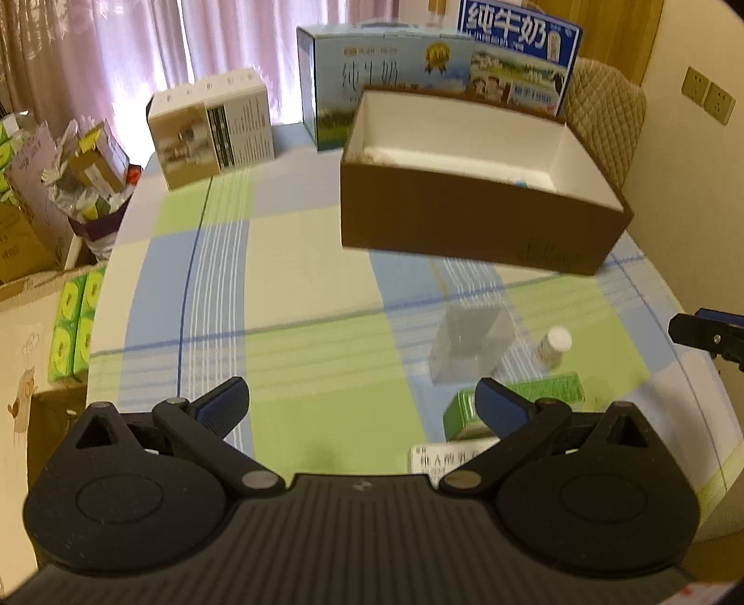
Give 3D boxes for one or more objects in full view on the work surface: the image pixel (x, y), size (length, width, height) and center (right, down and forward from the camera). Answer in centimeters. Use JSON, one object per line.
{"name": "clear plastic container", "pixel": [469, 343], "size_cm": [5.8, 3.5, 8.3], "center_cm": [8.1, 4.3, 29.5]}
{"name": "small white bottle", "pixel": [557, 341], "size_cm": [2.9, 2.8, 4.8], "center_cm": [17.9, 5.0, 31.7]}

